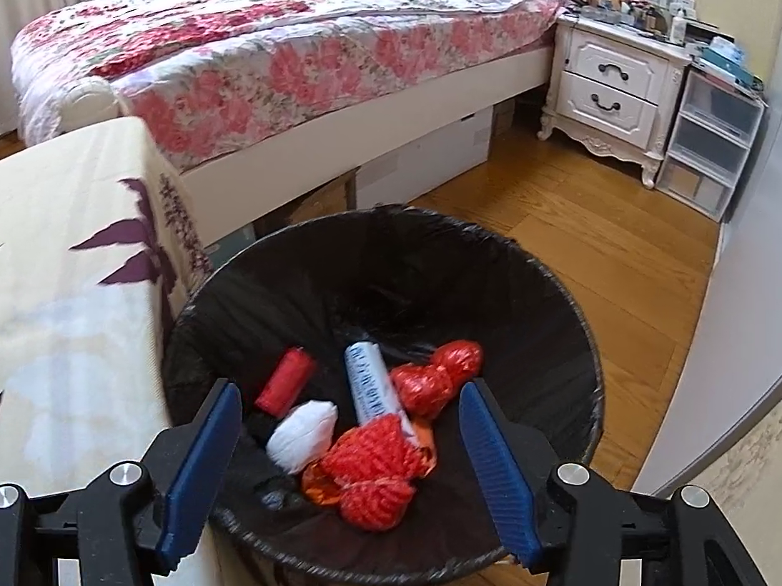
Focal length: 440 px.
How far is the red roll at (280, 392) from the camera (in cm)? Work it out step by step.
True span ≈ 5.5 cm
Edges: (267, 415), (306, 351)
Span in pixels = √((306 − 267)² + (415 − 351)²) = 75 px
Distance from the camera = focal length × true span / span in pixels = 440 × 5.5 / 75 = 32.3 cm
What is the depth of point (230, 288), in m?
0.311
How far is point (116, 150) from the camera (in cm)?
32.9
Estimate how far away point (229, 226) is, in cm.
87.2
